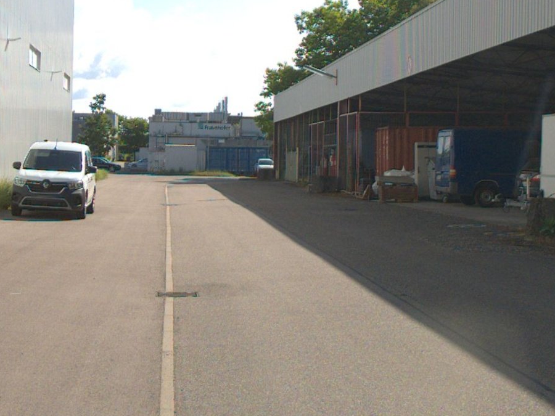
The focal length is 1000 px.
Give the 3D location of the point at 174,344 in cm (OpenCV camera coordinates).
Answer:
(-89, 112, 859)

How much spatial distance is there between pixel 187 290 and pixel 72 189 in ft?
38.6

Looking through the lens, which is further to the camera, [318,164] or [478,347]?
[318,164]

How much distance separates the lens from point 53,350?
7.90 metres

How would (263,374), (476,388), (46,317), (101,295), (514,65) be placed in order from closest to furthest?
(476,388)
(263,374)
(46,317)
(101,295)
(514,65)

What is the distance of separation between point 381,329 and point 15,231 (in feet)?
39.7

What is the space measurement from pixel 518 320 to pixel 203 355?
3.21 m

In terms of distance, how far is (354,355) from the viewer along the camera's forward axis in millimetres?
8120

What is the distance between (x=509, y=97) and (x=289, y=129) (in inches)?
950

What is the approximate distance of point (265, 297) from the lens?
37.6 ft

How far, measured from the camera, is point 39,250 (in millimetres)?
16067

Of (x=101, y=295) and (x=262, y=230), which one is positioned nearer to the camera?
(x=101, y=295)

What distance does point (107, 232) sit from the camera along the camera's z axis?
20.7 m

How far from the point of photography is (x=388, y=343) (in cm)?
848

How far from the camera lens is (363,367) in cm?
754

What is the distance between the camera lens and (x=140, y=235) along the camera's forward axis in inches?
793

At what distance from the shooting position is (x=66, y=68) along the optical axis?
65320mm

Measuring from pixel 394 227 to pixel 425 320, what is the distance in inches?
496

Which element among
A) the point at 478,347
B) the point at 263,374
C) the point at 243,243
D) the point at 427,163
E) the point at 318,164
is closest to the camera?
the point at 263,374

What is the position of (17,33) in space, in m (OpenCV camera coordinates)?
(-11.52, -7.38, 43.13)

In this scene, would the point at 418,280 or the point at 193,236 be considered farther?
the point at 193,236

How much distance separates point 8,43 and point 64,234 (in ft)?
77.5

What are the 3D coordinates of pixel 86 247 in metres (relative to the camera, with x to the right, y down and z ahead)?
(-3.32, 0.66, 17.14)
